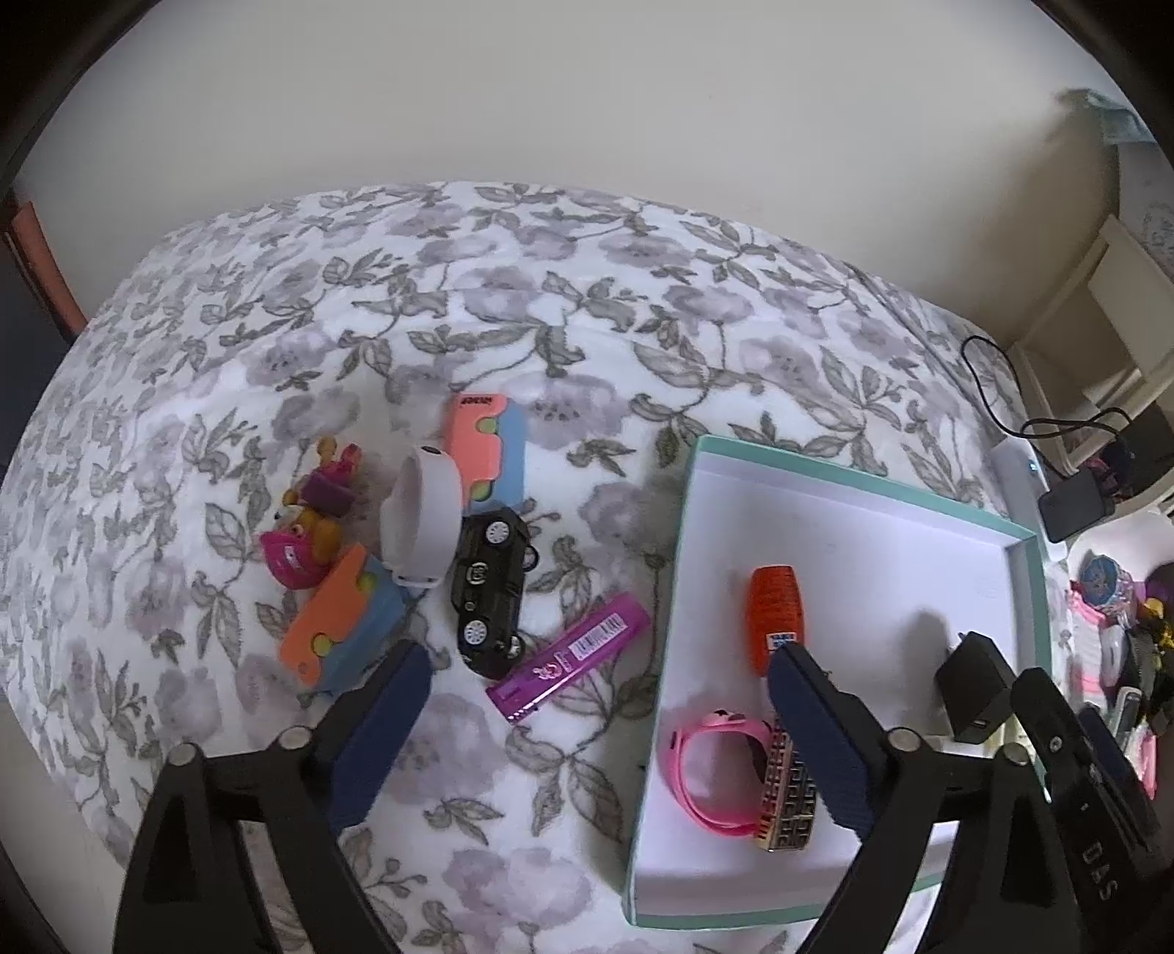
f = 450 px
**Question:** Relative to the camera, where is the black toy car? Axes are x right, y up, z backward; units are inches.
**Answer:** (-1.6, -0.6, -7.2)

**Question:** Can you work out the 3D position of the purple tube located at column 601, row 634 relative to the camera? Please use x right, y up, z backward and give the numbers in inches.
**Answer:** (0.1, -2.0, -7.6)

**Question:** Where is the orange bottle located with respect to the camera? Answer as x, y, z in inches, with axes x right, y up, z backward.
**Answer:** (3.2, -1.5, -7.7)

